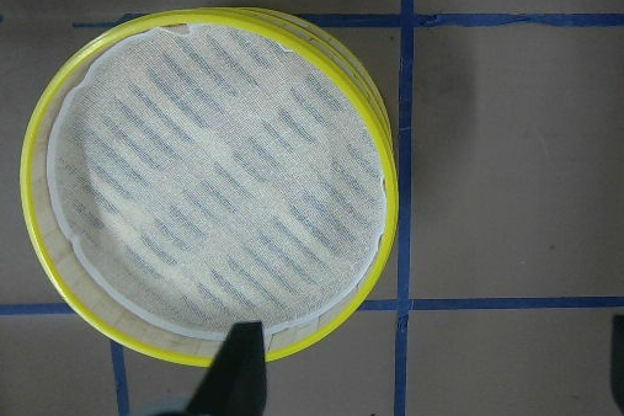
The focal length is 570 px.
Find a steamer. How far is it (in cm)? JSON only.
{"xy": [209, 235], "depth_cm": 37.3}
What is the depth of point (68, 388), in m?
0.50
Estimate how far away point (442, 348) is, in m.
0.50
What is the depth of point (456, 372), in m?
0.50
